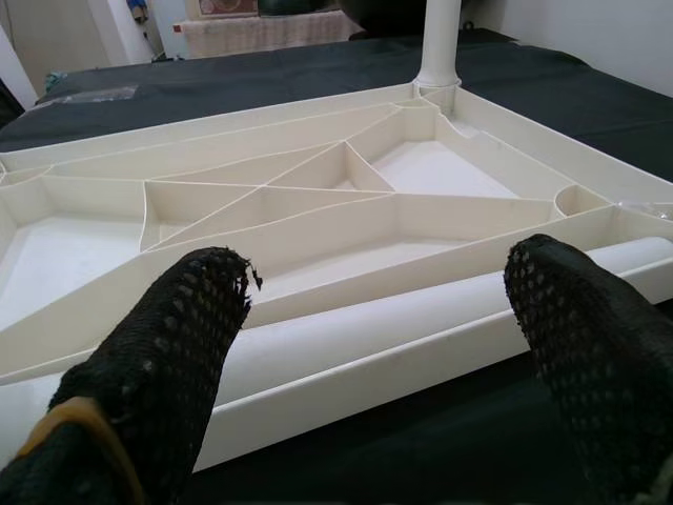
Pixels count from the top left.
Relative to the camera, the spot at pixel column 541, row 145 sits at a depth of 35 cm.
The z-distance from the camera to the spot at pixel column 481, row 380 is 20 cm.
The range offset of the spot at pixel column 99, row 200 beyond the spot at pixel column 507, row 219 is 7 cm.
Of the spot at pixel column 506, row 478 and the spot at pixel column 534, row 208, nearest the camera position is the spot at pixel column 506, row 478.
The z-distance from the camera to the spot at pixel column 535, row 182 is 31 cm.
